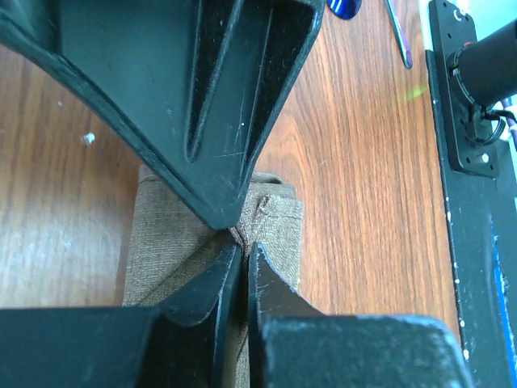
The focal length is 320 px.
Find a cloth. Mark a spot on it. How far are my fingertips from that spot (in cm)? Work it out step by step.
Where the fingertips would meet: pixel (246, 248), depth ≈ 14.8 cm
Cloth: pixel (173, 246), depth ≈ 14.6 cm
Forward = object depth - fingertip depth = 14.6 - 14.8 = -0.2 cm
Right of the fingertips ≈ -3.4 cm
Down from the fingertips ≈ -0.1 cm
Distance = √(forward² + right² + down²) = √((-0.2)² + (-3.4)² + (-0.1)²) = 3.4 cm
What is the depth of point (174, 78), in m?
0.08
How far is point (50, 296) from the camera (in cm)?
13.6
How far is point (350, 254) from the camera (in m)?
0.22
